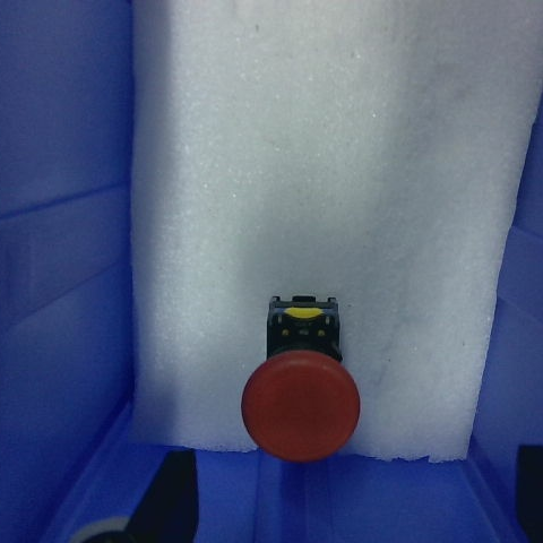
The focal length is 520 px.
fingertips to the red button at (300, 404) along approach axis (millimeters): 6
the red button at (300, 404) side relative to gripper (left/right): left
